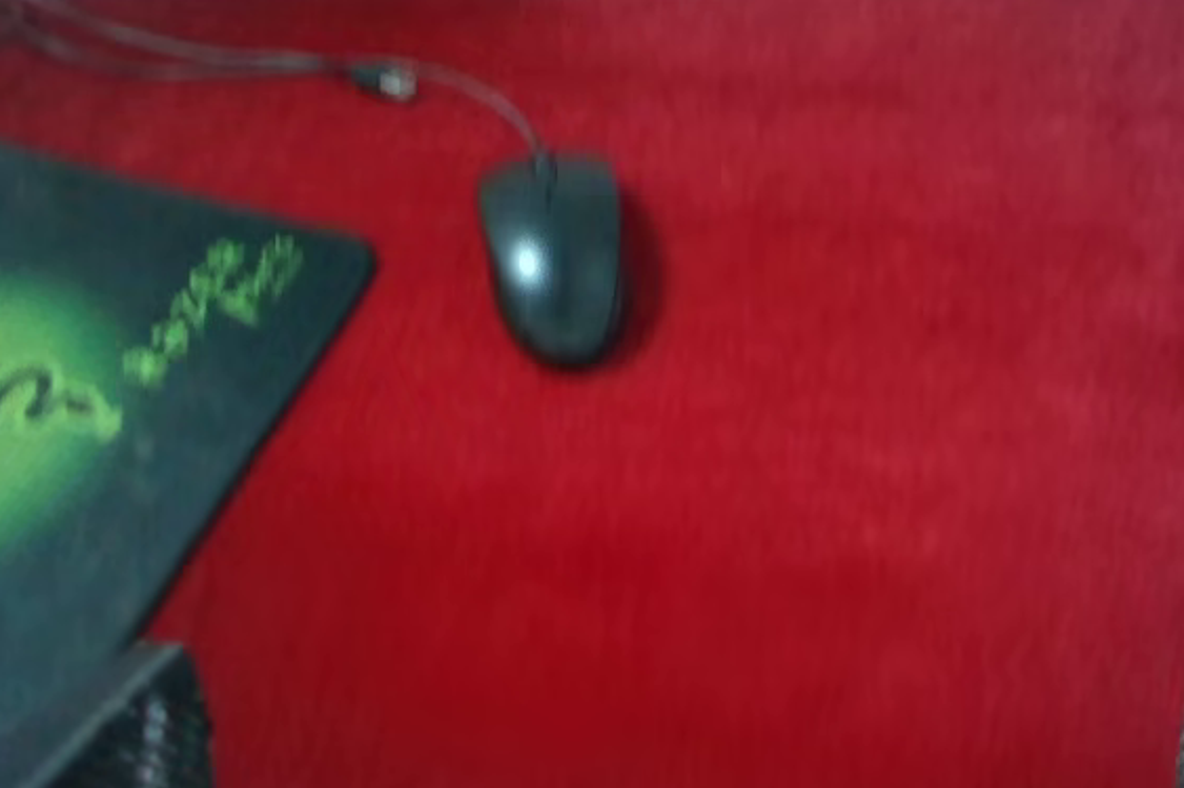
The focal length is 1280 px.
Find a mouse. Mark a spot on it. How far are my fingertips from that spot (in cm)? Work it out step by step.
Where the fingertips would meet: pixel (685, 716), depth ≈ 12.0 cm
Mouse: pixel (549, 206), depth ≈ 49.9 cm
Forward = object depth - fingertip depth = 49.9 - 12.0 = 37.9 cm
Right of the fingertips ≈ -4.5 cm
Down from the fingertips ≈ -10.4 cm
Distance = sqrt(forward^2 + right^2 + down^2) = sqrt(37.9^2 + (-4.5)^2 + (-10.4)^2) = 39.6 cm
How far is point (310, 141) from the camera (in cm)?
58.3
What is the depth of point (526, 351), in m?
0.49
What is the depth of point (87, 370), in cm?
49.9
